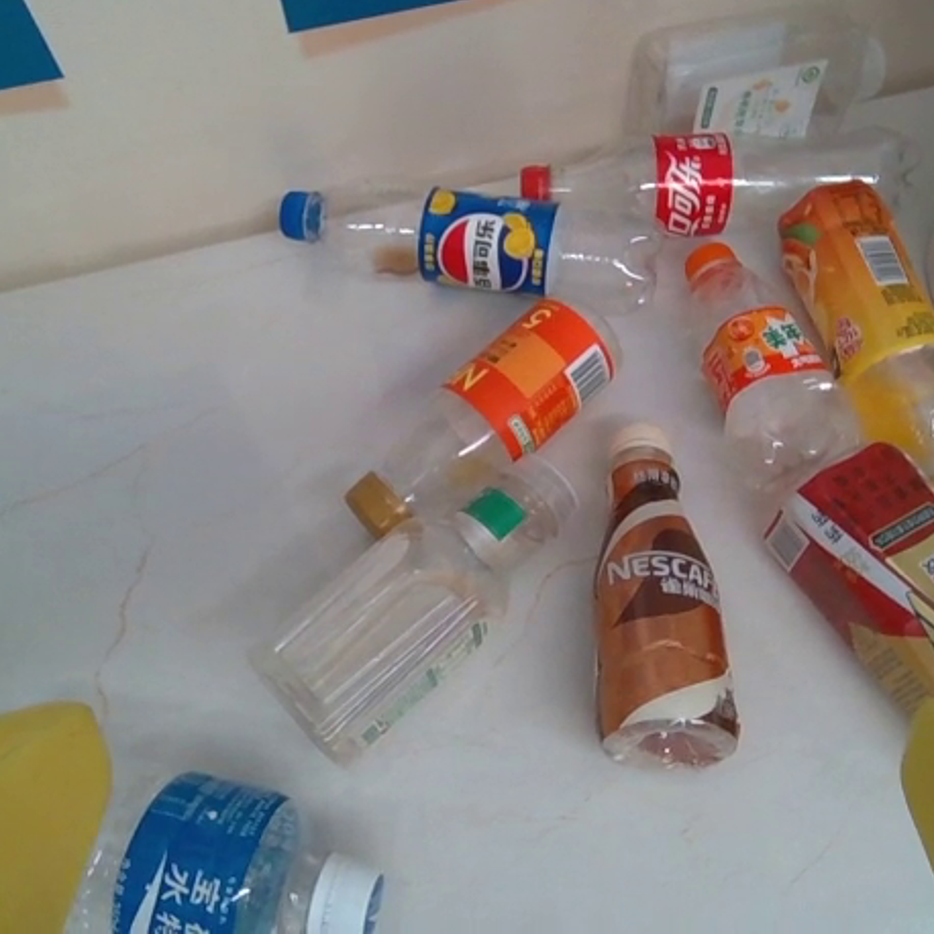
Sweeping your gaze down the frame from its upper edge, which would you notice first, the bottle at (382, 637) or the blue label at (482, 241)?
The blue label.
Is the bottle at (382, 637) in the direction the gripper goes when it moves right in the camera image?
No.
